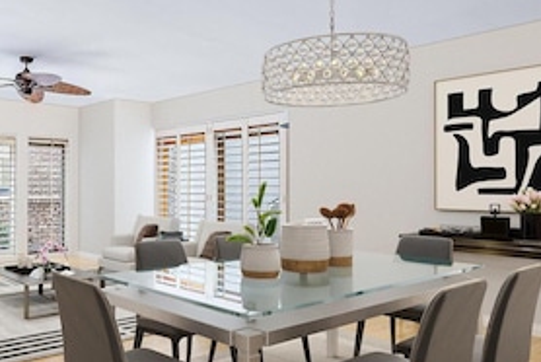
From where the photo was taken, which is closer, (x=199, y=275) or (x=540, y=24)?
(x=199, y=275)

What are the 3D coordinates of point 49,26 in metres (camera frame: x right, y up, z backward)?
(-1.76, 1.24, -3.92)

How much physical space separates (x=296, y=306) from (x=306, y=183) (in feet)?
13.0

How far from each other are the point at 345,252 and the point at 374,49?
1086mm

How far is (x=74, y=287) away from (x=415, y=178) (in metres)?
3.99

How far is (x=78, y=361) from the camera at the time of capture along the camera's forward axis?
187cm

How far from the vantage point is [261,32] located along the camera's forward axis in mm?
4516

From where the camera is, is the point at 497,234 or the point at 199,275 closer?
the point at 199,275

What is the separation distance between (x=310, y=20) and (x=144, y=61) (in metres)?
1.88

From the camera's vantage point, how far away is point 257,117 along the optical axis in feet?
21.8

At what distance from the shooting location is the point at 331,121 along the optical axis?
18.8 ft

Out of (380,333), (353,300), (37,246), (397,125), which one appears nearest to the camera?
(353,300)

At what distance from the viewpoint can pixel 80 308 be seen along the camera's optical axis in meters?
1.78

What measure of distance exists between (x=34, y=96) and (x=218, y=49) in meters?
1.82

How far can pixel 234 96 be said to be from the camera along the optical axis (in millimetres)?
6838

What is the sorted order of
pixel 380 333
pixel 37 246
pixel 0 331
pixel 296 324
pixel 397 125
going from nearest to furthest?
pixel 296 324
pixel 0 331
pixel 380 333
pixel 397 125
pixel 37 246

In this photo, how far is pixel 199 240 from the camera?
19.9ft

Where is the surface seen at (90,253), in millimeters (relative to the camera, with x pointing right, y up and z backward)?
(-2873, -1160, -7927)

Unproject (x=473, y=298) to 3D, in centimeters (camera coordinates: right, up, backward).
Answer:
(69, -43, -214)

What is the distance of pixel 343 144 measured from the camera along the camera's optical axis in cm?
566

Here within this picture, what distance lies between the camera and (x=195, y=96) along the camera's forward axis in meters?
7.35

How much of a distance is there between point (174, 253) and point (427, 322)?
68.7 inches

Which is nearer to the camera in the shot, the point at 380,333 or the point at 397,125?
the point at 380,333
